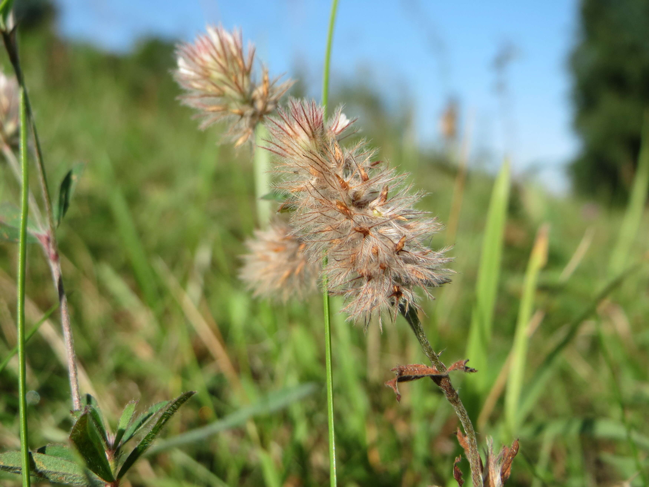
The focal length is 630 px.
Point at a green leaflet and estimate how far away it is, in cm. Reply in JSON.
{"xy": [154, 432], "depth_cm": 6.1}
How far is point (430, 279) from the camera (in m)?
0.057
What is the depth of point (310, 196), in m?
0.059
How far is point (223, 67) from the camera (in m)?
0.069
